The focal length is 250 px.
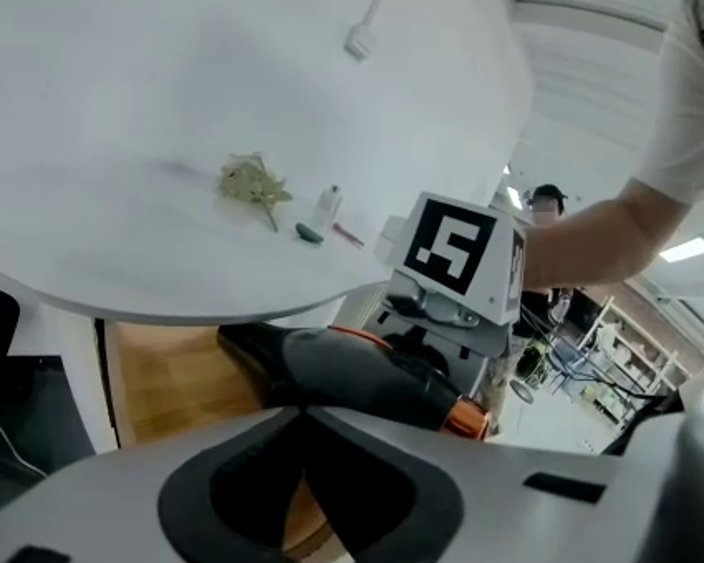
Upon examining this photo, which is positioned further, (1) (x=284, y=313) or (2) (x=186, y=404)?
(2) (x=186, y=404)

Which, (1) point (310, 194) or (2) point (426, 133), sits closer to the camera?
(1) point (310, 194)

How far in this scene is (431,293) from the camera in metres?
0.187

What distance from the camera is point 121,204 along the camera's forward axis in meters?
0.222

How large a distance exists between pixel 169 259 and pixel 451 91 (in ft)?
4.708

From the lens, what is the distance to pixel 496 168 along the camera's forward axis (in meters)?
1.878

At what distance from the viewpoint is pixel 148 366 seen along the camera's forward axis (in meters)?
0.276

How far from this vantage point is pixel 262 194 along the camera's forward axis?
488mm

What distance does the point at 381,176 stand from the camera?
3.392ft

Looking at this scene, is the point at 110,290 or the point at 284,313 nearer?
the point at 110,290

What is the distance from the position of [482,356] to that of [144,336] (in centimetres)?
40.9

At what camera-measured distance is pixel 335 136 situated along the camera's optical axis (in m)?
0.789

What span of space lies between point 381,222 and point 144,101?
1.017m

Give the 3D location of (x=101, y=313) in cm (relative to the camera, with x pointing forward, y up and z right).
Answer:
(10.1, -1.8, -14.5)

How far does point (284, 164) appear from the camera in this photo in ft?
2.346

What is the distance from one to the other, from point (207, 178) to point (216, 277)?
0.520m

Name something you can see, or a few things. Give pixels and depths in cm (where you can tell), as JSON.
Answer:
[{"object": "white tabletop", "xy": [191, 189]}, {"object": "dryer", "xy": [355, 371]}, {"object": "drawer", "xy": [174, 388], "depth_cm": 28.4}]

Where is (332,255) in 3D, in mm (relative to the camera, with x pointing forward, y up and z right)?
(400, 42, -31)
